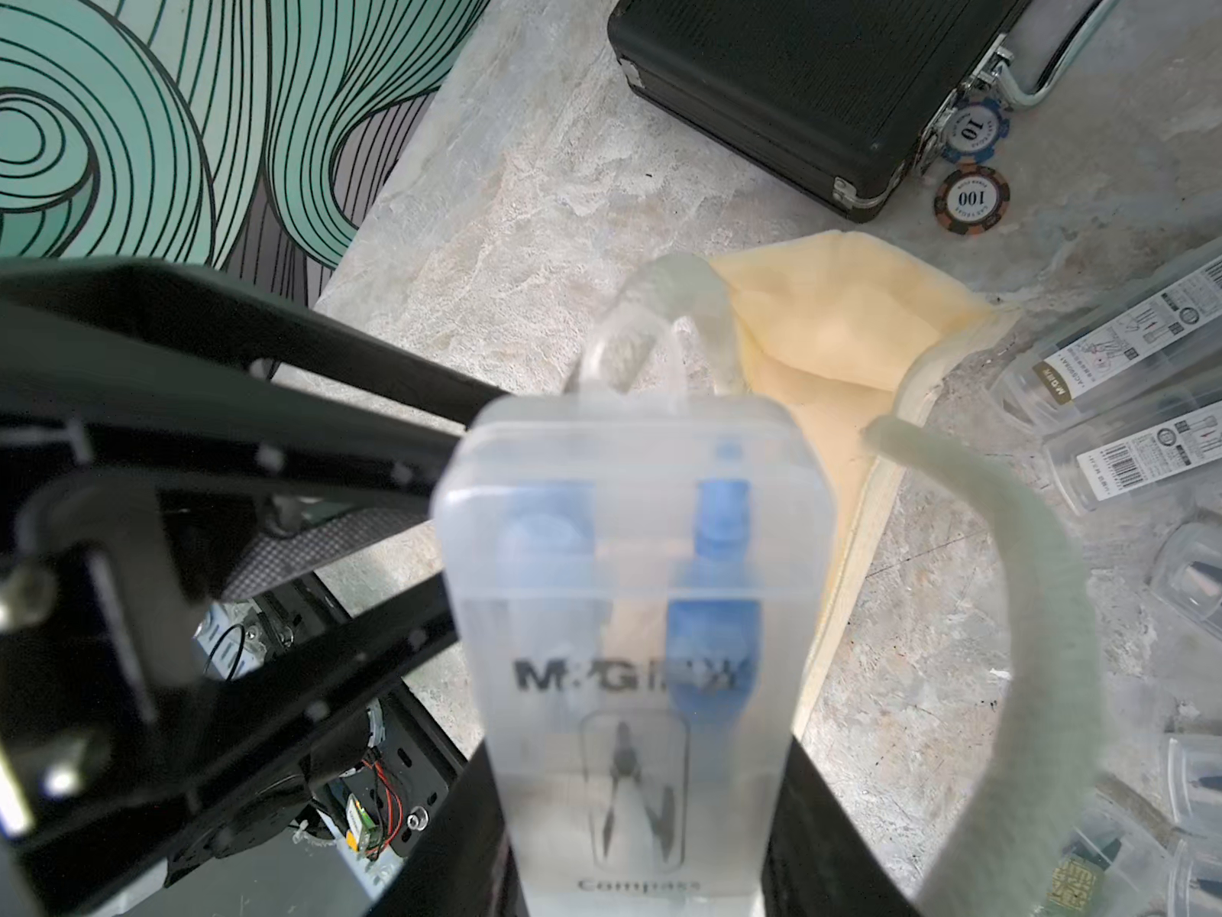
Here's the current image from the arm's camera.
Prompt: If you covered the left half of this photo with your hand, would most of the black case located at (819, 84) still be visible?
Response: yes

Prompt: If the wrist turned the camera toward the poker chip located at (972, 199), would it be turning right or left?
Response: right

